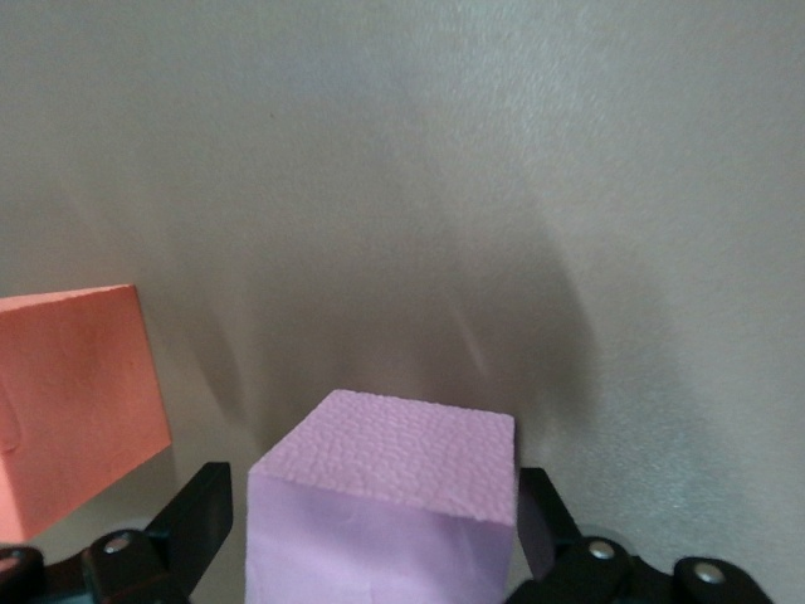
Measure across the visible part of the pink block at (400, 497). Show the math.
Real span: about 6.0 cm
Opposite edges: (248, 497), (513, 497)
Span in pixels = 513 - 248 = 265 px
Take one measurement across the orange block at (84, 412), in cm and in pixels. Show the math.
Real span: about 6.4 cm
Opposite edges: (84, 290), (84, 501)
Span in pixels = 501 - 290 = 211 px
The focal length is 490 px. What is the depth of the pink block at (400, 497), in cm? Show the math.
Depth = focal length * real span / span in pixels = 490 * 6.0 / 265 = 11.1 cm
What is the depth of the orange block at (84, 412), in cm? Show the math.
Depth = focal length * real span / span in pixels = 490 * 6.4 / 211 = 14.9 cm
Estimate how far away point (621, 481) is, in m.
0.152
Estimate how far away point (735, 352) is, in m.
0.138
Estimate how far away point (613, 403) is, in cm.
14.7
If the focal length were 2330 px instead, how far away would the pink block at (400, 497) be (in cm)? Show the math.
Depth = focal length * real span / span in pixels = 2330 * 6.0 / 265 = 52.8 cm
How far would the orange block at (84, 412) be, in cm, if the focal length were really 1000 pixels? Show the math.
Depth = focal length * real span / span in pixels = 1000 * 6.4 / 211 = 30.3 cm
